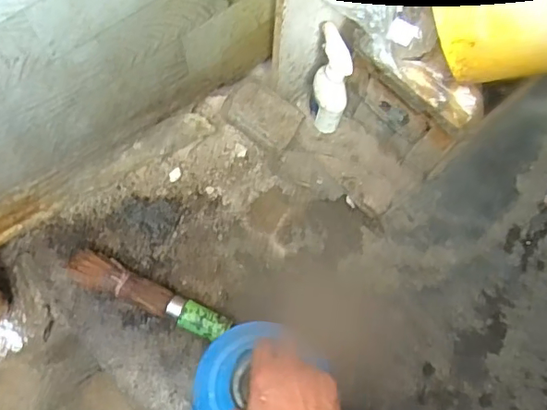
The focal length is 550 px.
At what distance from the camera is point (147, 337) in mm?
929

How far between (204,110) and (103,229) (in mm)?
297

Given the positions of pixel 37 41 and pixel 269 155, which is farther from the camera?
pixel 269 155

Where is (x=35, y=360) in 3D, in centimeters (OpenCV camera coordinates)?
(-46.2, 30.2, 106.1)

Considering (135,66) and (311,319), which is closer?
(135,66)

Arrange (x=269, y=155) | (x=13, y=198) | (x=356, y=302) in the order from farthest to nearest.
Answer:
(x=269, y=155)
(x=356, y=302)
(x=13, y=198)

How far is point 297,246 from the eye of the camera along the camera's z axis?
1012 mm

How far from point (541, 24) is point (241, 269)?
61.2cm

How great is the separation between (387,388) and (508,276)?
32.3cm

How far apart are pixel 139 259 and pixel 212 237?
13.6 cm

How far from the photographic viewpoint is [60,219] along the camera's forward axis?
3.252 ft

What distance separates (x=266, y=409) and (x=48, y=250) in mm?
642

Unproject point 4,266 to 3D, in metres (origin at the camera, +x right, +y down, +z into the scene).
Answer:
(-0.504, 0.115, 1.022)

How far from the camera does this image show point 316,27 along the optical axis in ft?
3.208

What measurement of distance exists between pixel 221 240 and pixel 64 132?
0.338 meters

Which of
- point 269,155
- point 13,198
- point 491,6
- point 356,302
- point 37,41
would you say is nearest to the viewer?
point 37,41

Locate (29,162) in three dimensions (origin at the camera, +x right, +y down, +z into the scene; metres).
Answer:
(-0.363, -0.062, 0.812)

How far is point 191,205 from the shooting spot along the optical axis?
1027mm

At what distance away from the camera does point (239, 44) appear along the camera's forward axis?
944mm

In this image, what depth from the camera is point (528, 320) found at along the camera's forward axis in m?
0.992

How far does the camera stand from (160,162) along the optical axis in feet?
3.363

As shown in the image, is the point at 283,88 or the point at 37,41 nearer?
the point at 37,41

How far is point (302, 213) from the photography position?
1.033m
